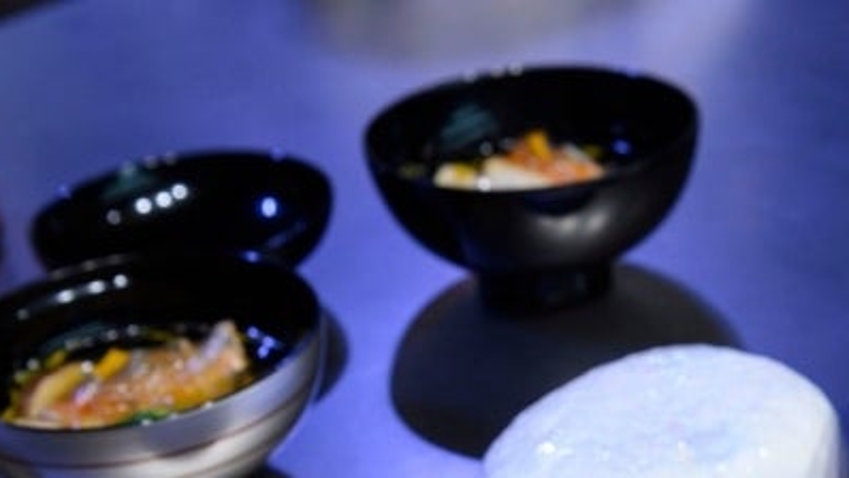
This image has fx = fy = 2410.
Looking at this picture, how long is the black bowl foot at (545, 289)? Roughly is fine. Use a full sentence.

The span of the black bowl foot at (545, 289) along its longest direction is 47 millimeters.

The black bowl foot at (545, 289) and the dark ceramic bowl at (146, 442): which one is nearer to the camera? Use a full sentence.

Looking at the black bowl foot at (545, 289) and the dark ceramic bowl at (146, 442), what sits nearer the lens is the dark ceramic bowl.

How far does the black bowl rim at (105, 269) lie from the point of view of this shot? Roughly is fine. Use a full sentence.

The black bowl rim at (105, 269) appears at a camera distance of 797 millimeters.

